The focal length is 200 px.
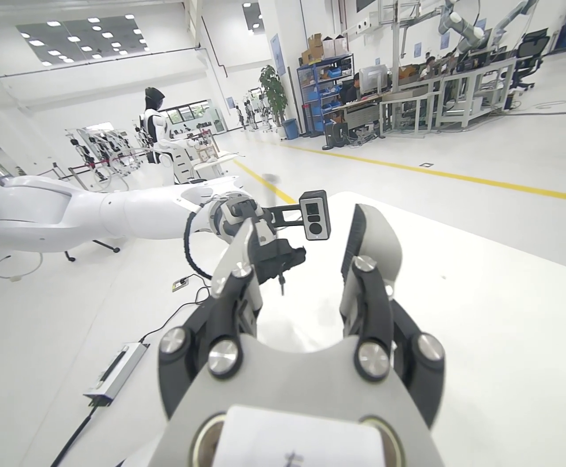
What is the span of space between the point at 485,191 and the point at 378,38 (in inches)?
185.04

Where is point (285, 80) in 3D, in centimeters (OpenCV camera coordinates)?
(-35.7, -347.1, 495.1)

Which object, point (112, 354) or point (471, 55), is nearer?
point (112, 354)

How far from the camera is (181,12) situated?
5.770m

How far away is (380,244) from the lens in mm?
97

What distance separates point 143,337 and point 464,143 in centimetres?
403.5

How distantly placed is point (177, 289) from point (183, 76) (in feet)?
23.483

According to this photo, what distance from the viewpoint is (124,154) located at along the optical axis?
486.3 centimetres

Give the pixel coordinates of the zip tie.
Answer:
[281, 283]

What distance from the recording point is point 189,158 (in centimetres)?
295.1

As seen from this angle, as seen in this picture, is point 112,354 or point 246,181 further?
point 246,181

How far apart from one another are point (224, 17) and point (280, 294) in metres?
8.259

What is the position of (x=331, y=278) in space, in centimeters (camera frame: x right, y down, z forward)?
(7.8, 15.1, 49.3)

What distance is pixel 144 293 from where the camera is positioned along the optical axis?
5.276 feet

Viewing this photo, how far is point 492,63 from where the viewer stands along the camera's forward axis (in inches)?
117.95

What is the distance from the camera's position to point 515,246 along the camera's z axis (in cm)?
121.9

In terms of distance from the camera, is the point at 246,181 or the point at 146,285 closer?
the point at 146,285

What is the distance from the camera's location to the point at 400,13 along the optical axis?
339.5cm
